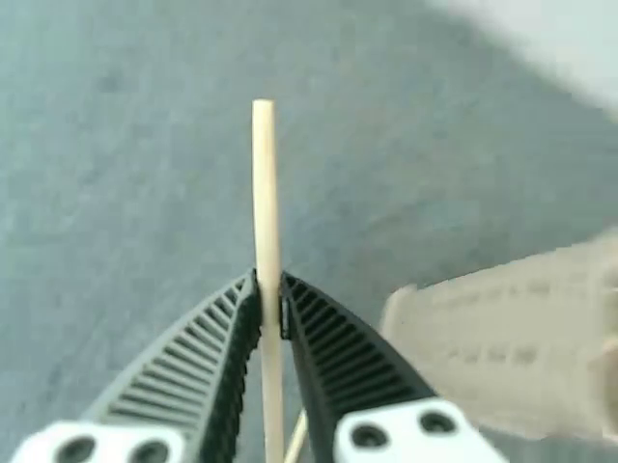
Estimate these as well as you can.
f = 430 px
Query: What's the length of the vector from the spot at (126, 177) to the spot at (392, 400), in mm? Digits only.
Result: 239
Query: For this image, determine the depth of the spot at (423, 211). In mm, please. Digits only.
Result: 329
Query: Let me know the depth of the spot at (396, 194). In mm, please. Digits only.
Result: 327
